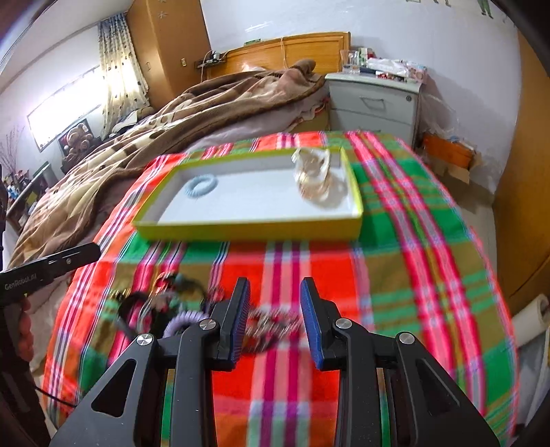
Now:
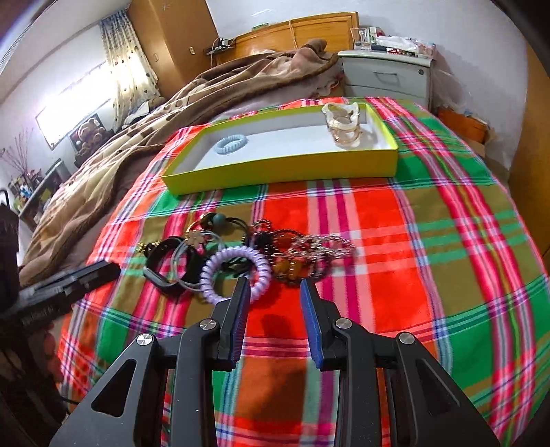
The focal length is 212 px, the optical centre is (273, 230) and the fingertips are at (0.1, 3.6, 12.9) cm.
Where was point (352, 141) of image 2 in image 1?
[320, 194]
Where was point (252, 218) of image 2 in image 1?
[210, 283]
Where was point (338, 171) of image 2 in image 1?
[299, 233]
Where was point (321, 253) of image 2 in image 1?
[268, 328]
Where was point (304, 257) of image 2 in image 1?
[251, 332]
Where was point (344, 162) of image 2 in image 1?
[304, 226]
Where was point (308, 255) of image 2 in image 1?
[254, 332]
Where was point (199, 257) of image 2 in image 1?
[163, 314]
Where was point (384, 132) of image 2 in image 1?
[353, 186]
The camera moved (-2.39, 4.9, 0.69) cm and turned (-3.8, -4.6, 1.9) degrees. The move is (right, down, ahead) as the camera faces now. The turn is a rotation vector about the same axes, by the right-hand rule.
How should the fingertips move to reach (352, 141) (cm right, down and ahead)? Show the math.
In image 1: (320, 194)
Lens distortion: too large to triangulate
Depth by eye ≈ 22.5 cm
Right of the camera ≈ 9.4 cm
Down from the camera ≈ -10.7 cm
Offset = (right, down, depth) − fingertips = (9.4, -10.7, 22.5) − (0.1, 3.6, 12.9) = (9.3, -14.3, 9.6) cm
Between the fingers? no
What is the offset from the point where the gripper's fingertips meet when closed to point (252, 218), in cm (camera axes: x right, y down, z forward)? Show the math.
In image 1: (210, 283)
Lens distortion: small
With the camera's turn undone = (210, 283) rotated by (3.8, 4.6, -1.9) degrees = (230, 269)
Disparity in y = 269 − 218 = 51 px
Pixels from centre = 269 − 230 = 39 px
Depth = (focal length × move down − pixels from centre × move ahead) / disparity = (212 × 4.9 − 39 × 0.69) / 51 = (1038.8 − 26.91) / 51 = 1011.89 / 51 = 19.8 cm
Right of the camera = (x − centre x) × depth / focal length = (252 − 273) × 19.8 / 212 = -2.0 cm
Down from the camera = (y − centre y) × depth / focal length = (218 − 230) × 19.8 / 212 = -1.1 cm
Offset = (right, down, depth) − fingertips = (-2.0, -1.1, 19.8) − (0.1, 3.6, 12.9) = (-2.1, -4.7, 6.9) cm
Between the fingers? no
